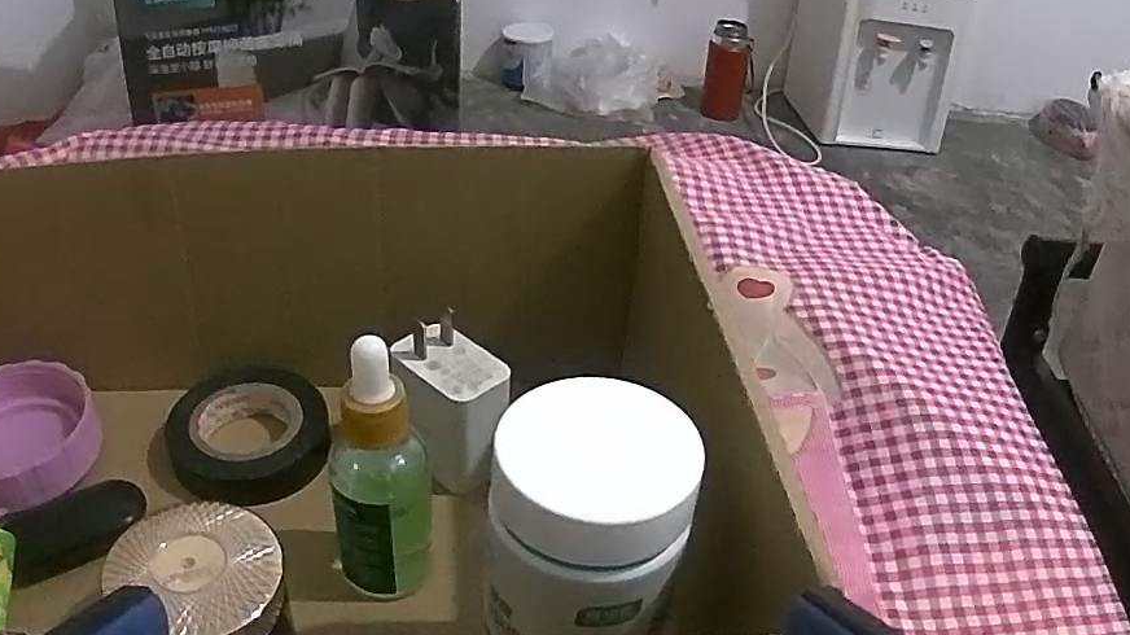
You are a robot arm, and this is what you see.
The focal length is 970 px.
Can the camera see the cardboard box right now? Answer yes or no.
Yes

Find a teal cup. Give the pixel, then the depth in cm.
No teal cup in this image

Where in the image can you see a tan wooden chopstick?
No tan wooden chopstick in this image

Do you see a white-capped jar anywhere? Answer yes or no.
Yes

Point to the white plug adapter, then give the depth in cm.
x=454, y=399, 34 centimetres

